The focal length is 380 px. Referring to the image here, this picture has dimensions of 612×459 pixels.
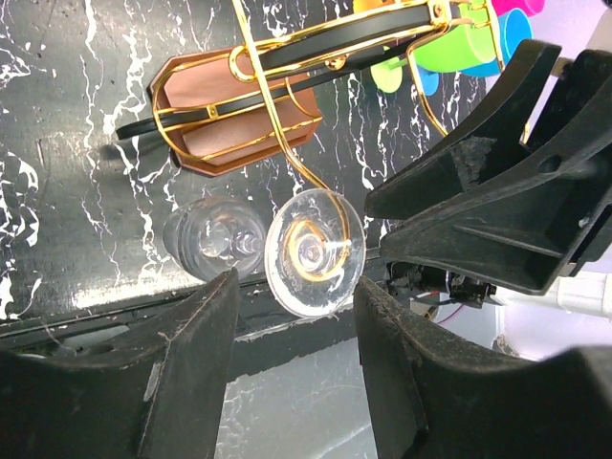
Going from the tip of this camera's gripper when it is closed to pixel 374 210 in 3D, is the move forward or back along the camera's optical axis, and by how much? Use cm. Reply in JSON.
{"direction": "forward", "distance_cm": 6.9}

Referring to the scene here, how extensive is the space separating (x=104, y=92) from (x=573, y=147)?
402 millimetres

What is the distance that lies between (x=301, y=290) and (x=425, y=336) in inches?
4.62

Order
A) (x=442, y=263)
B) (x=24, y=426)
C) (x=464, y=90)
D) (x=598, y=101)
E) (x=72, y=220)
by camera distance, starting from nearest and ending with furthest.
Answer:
(x=24, y=426) < (x=598, y=101) < (x=442, y=263) < (x=72, y=220) < (x=464, y=90)

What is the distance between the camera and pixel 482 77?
2.577 ft

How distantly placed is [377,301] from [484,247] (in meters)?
0.10

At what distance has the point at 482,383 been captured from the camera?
1.75 inches

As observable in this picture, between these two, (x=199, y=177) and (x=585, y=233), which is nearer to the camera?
(x=585, y=233)

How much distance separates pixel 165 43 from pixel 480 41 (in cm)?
39.5

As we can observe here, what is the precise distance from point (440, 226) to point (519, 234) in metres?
0.04

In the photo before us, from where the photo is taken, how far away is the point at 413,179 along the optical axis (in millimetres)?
209

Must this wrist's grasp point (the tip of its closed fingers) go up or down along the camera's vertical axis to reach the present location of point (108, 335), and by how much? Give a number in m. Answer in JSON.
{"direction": "down", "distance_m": 0.089}

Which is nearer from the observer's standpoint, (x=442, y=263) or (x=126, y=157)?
(x=442, y=263)

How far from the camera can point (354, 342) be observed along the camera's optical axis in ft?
1.95

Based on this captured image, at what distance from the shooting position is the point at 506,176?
6.31 inches

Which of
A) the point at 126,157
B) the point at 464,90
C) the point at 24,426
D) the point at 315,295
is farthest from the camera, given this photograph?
the point at 464,90

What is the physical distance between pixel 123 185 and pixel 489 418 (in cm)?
41.1

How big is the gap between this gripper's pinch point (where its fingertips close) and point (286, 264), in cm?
4.3

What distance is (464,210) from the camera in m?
0.17

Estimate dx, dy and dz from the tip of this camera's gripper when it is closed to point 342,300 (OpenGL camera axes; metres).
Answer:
(0.026, -0.020, -0.063)

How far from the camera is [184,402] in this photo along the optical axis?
3.23 inches

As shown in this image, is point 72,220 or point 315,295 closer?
point 315,295

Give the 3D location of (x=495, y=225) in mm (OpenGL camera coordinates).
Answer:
(91, 3, -172)

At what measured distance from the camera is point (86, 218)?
375 mm

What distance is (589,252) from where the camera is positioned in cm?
17.2

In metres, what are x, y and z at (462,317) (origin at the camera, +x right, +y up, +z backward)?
(0.336, -0.177, -0.767)

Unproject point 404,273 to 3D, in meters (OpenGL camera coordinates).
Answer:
(0.182, -0.072, -0.643)
